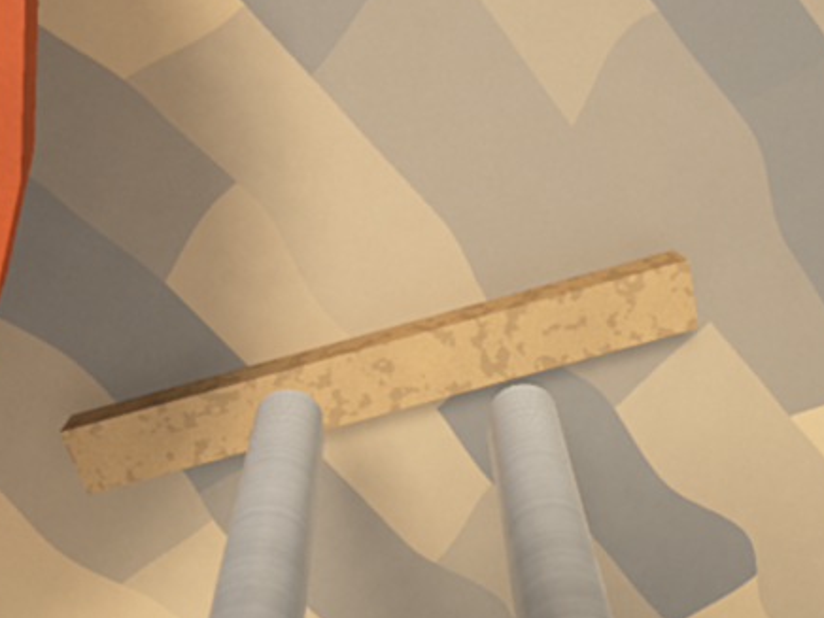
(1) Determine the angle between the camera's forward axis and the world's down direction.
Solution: 19°
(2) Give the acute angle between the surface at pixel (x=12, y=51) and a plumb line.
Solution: 89°
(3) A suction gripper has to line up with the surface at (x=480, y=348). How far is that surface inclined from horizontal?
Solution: 0°
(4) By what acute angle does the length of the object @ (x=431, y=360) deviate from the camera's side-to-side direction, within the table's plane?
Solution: 15°
